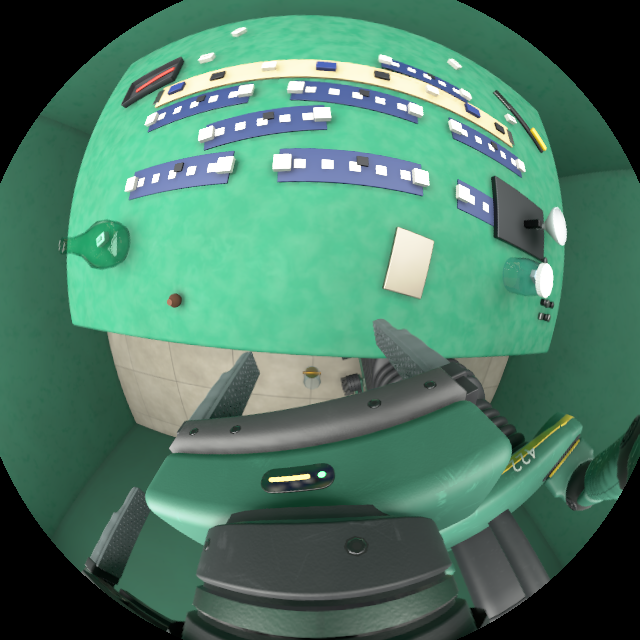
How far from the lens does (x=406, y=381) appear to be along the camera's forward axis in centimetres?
7.0

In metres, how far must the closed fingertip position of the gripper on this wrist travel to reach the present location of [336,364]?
1.108

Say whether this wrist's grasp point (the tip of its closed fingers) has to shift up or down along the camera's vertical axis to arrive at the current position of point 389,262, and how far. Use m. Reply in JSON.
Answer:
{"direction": "up", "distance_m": 0.137}

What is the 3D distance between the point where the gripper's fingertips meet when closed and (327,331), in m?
0.238

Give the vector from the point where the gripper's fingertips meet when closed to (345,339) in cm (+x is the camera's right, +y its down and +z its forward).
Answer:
(5.8, 1.5, 24.3)

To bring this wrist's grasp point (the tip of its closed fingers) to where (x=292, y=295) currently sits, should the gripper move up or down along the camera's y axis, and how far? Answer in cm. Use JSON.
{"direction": "up", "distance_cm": 7.3}

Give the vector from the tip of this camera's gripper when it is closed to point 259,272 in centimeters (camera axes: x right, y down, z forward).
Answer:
(-11.1, -11.7, 20.1)

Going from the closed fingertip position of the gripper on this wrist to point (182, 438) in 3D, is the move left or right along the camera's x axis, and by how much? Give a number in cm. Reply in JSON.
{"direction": "left", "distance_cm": 5.0}

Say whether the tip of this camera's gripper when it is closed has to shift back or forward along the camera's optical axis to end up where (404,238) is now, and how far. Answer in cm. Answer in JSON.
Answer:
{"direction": "forward", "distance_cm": 18.3}

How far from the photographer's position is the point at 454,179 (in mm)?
340

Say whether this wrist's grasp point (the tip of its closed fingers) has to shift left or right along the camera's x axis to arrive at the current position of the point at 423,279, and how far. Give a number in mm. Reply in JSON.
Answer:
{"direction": "right", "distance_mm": 218}

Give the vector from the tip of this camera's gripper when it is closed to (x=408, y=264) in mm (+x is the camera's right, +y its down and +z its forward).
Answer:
(181, -136, 196)

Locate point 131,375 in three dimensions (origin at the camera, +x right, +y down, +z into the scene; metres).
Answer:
(-1.613, 0.475, 1.235)

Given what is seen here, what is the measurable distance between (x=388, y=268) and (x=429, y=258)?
0.317 feet

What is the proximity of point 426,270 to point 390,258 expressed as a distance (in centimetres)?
8.4

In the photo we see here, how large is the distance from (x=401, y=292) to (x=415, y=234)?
123 mm

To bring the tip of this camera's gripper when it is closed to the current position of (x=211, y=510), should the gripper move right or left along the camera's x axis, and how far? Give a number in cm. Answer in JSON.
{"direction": "left", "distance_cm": 2.2}

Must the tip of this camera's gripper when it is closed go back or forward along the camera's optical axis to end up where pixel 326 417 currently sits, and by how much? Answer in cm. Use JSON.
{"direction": "back", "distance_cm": 12.0}

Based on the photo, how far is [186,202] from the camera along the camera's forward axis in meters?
0.334

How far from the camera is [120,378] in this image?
1.241m
